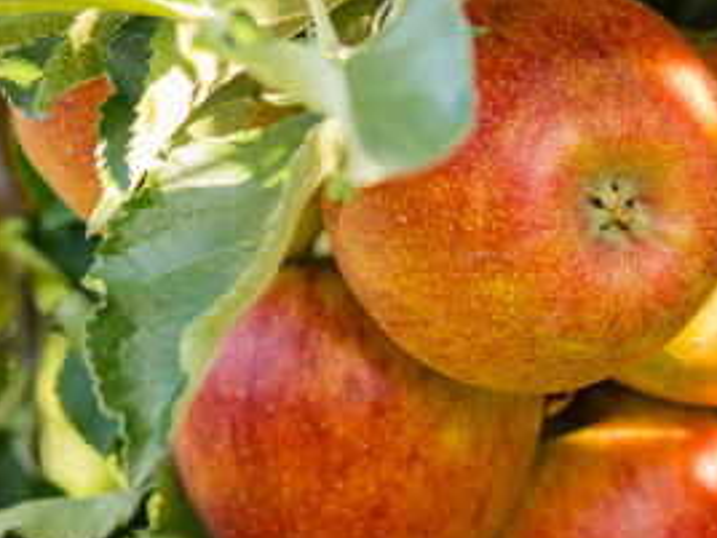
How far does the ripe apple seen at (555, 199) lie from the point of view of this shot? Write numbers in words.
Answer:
fifty-seven centimetres
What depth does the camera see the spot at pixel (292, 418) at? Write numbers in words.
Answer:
sixty-three centimetres
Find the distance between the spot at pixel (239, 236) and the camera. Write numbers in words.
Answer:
fifty-four centimetres
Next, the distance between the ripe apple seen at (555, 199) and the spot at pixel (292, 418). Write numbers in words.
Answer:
nine centimetres
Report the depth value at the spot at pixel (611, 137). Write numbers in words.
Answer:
fifty-seven centimetres
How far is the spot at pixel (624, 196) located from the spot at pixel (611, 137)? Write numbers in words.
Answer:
one centimetre
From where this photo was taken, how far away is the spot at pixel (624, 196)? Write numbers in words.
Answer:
fifty-seven centimetres
